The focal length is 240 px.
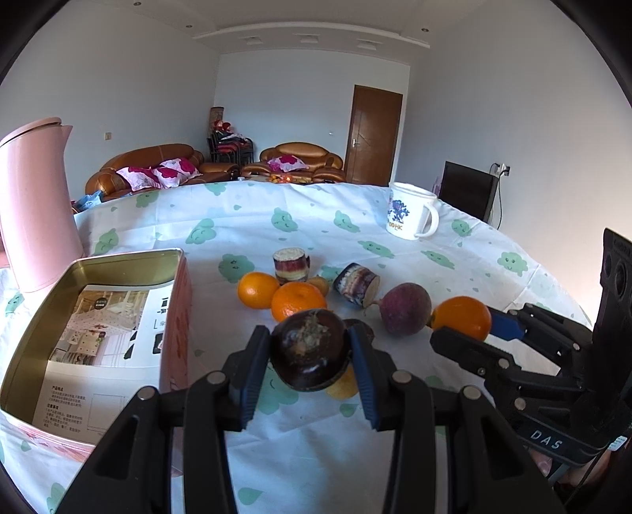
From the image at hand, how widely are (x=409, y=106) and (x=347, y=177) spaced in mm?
1776

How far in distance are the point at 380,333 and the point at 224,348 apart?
0.14m

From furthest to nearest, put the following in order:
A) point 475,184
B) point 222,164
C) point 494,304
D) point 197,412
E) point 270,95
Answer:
1. point 270,95
2. point 222,164
3. point 475,184
4. point 494,304
5. point 197,412

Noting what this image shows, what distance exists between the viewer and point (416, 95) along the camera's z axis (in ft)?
9.23

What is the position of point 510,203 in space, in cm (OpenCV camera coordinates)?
(124.0, -41.3, 105.5)

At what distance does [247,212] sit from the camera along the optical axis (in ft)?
1.34

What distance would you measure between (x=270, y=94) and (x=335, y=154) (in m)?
1.69

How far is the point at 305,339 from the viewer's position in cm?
11.0

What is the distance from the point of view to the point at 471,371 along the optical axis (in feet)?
0.34

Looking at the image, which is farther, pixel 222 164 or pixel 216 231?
pixel 222 164

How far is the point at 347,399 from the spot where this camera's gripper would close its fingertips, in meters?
0.07

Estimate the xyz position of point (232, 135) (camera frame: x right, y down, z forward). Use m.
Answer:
(-1.304, -2.284, 3.479)

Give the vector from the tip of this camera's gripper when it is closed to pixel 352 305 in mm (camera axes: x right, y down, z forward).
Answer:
(46, 1, 117)

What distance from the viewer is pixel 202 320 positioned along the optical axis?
203 millimetres

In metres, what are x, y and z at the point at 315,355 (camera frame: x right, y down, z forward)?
(0.003, 0.039, 0.106)

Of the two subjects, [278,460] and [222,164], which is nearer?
[278,460]

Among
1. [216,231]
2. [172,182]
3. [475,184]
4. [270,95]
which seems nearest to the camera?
[216,231]

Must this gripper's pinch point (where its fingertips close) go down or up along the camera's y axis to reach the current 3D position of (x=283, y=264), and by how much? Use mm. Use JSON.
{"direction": "up", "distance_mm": 41}

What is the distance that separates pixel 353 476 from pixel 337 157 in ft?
13.07

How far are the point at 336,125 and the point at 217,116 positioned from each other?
7.257 ft

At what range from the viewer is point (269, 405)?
141 mm

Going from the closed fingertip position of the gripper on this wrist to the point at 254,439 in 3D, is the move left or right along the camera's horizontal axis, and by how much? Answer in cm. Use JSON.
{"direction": "left", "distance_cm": 3.3}

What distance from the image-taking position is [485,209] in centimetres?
118.3

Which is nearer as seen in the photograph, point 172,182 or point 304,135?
point 172,182

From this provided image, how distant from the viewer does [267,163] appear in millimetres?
3410

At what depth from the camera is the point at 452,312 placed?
0.13 meters
